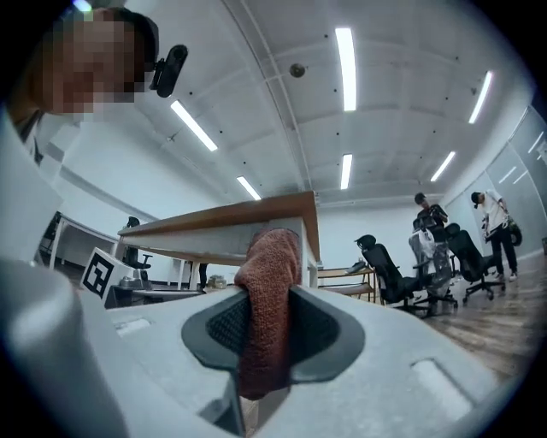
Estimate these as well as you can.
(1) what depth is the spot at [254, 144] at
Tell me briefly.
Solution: That's 2.89 m.
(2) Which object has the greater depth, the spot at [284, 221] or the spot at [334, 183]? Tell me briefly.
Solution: Looks like the spot at [334, 183].
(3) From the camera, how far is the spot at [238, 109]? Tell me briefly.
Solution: Roughly 2.10 m from the viewpoint.
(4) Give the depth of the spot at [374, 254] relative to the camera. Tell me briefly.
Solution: The camera is 1.19 m from the spot at [374, 254].
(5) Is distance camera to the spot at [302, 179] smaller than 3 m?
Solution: No
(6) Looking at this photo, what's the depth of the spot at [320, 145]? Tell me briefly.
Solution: I'd estimate 2.97 m.
